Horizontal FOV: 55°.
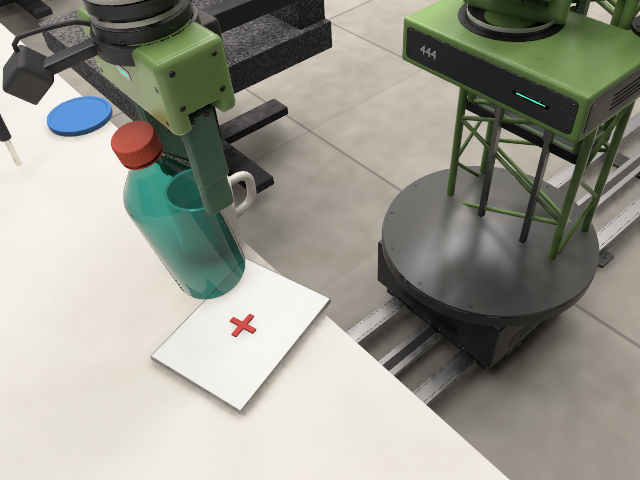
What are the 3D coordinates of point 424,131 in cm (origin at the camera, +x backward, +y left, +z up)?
(-214.8, -36.8, 38.2)

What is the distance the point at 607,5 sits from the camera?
1.09 meters

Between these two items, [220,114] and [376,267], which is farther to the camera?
[220,114]

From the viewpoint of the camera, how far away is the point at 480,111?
1.30 m

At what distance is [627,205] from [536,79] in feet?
3.72

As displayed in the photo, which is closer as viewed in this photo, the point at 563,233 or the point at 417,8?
the point at 563,233

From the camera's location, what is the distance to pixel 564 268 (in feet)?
4.38

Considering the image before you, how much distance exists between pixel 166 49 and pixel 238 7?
118.5 centimetres

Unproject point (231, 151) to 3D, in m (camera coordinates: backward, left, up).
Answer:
(-1.979, 0.287, 0.287)

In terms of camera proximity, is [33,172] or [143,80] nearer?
[143,80]

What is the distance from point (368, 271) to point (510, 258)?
45.0 centimetres

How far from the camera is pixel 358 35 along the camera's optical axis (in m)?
2.66

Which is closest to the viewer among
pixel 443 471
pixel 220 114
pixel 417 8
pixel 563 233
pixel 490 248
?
pixel 443 471

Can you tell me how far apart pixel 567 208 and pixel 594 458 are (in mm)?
539

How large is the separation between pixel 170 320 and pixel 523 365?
3.472ft

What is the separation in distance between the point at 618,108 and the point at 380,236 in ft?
3.07

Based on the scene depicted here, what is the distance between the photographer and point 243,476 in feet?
1.76

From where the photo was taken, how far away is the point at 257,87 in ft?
7.91

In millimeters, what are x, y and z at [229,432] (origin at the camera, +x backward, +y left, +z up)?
(-567, 84, -179)

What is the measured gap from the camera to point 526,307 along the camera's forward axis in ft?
4.16

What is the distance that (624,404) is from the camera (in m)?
1.38

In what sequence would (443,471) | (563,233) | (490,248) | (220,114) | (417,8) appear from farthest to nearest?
(417,8) > (220,114) > (490,248) > (563,233) > (443,471)

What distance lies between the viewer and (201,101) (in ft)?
1.26
